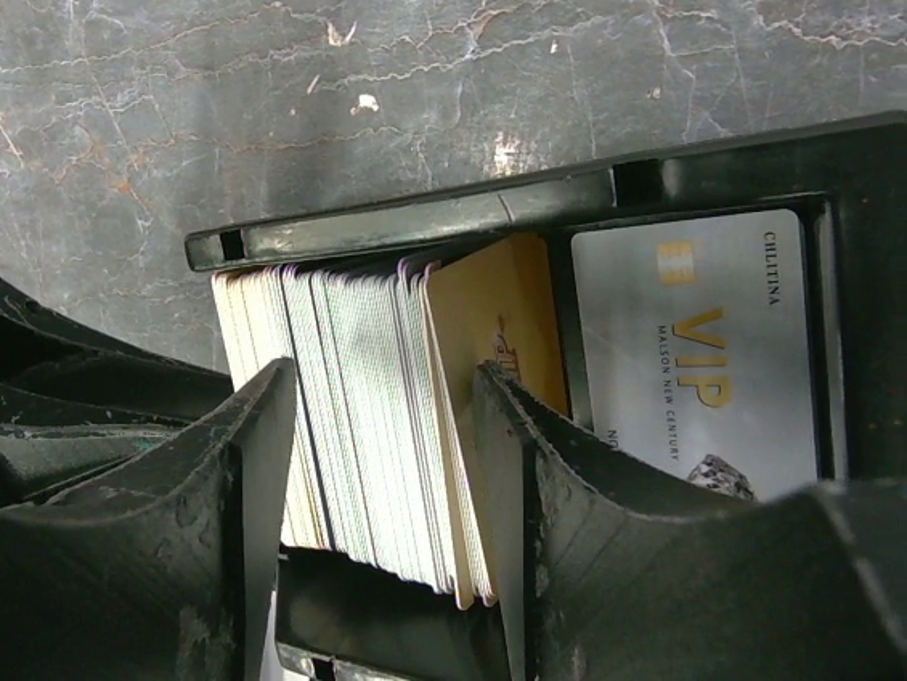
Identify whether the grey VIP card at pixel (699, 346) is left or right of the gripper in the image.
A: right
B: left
A: right
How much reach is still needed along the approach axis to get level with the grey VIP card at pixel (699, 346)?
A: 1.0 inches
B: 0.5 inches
B: 0.5 inches
